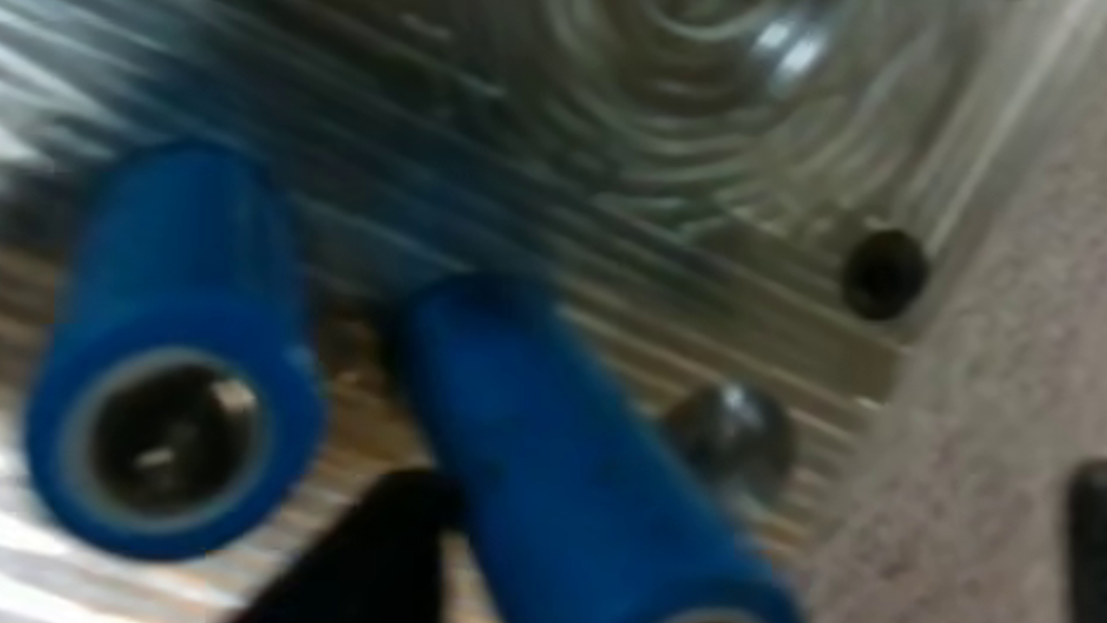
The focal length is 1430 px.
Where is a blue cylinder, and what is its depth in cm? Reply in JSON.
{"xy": [577, 492], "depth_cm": 10.4}
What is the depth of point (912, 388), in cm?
22.8
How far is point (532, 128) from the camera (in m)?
0.142
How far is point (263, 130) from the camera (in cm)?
13.3
